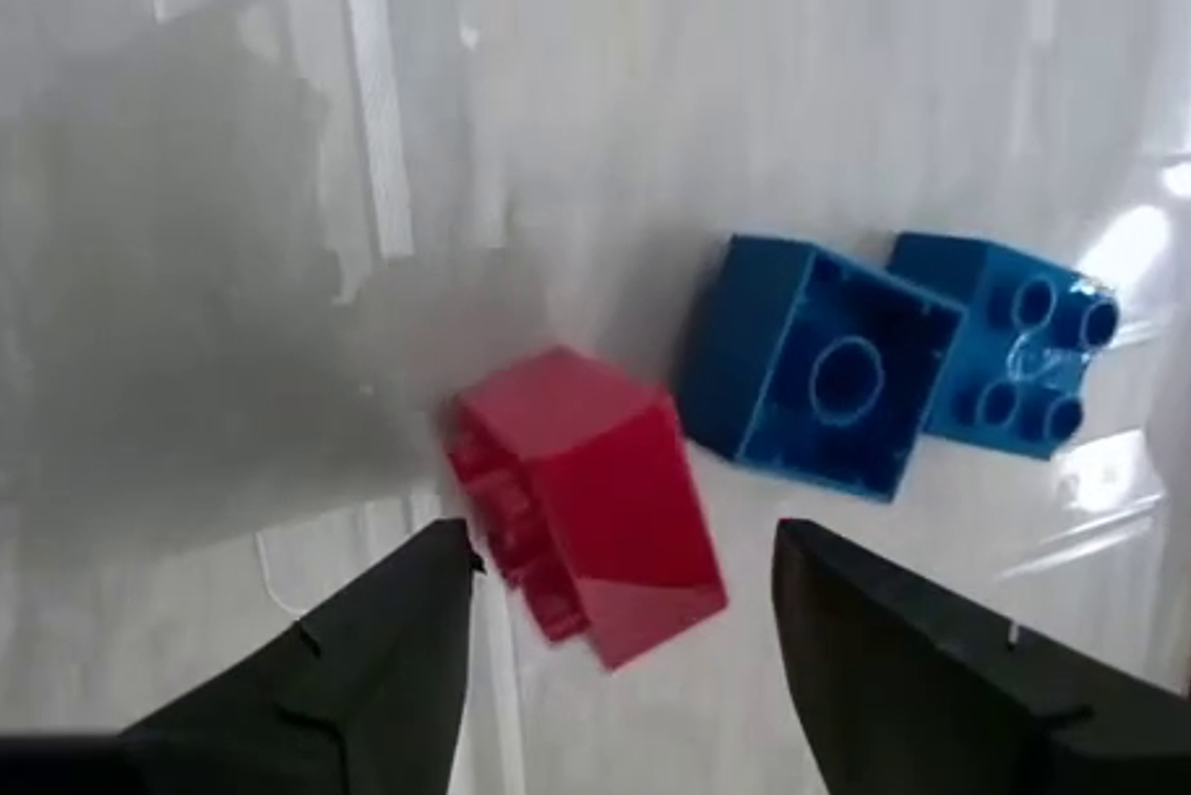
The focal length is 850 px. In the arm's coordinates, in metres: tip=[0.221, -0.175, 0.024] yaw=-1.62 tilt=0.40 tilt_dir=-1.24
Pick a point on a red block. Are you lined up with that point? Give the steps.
Red block: at (566, 452)
Spot straight below the gripper: (609, 565)
Error right in the picture ≈ -0.008 m
Error up in the picture ≈ 0.017 m
Picture right, in the arm's axes = (cos(yaw), sin(yaw)) = (cos(-1.62), sin(-1.62)) = (-0.049, -0.999)
Picture up, in the arm's axes = (-sin(yaw), cos(yaw)) = (0.999, -0.049)
Move = error right × picture right + error up × picture up = -0.008 × (-0.049, -0.999) + 0.017 × (0.999, -0.049) = (0.017, 0.007) m
Target = tip + move = (0.221, -0.175) + (0.017, 0.007) = (0.238, -0.168) m
Length of the move = √(0.017² + 0.007²) = 0.018 m
Lined up (within 0.02 m)? 0.018 < 0.02, so yes
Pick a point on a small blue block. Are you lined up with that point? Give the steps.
Small blue block: at (822, 340)
Spot straight below the gripper: (609, 565)
Error right in the picture ≈ 0.036 m
Error up in the picture ≈ 0.028 m
Picture right, in the arm's axes = (cos(yaw), sin(yaw)) = (cos(-1.62), sin(-1.62)) = (-0.049, -0.999)
Picture up, in the arm's axes = (-sin(yaw), cos(yaw)) = (0.999, -0.049)
Move = error right × picture right + error up × picture up = 0.036 × (-0.049, -0.999) + 0.028 × (0.999, -0.049) = (0.026, -0.037) m
Target = tip + move = (0.221, -0.175) + (0.026, -0.037) = (0.247, -0.212) m
Length of the move = √(0.026² + (-0.037)²) = 0.045 m
Lined up (within 0.02 m)? 0.045 ≥ 0.02, so no
